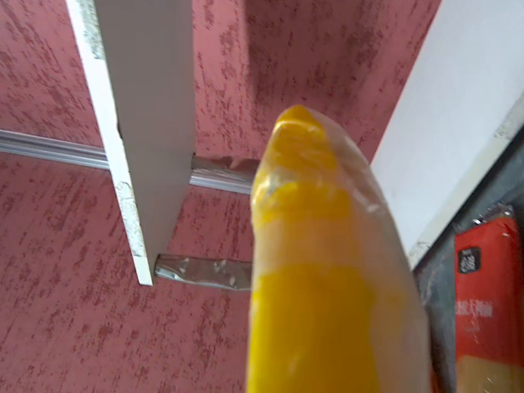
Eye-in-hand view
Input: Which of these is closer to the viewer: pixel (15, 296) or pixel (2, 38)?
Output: Pixel (2, 38)
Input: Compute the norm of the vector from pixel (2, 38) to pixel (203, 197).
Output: 447 millimetres
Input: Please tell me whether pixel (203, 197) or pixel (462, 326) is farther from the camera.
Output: Pixel (203, 197)
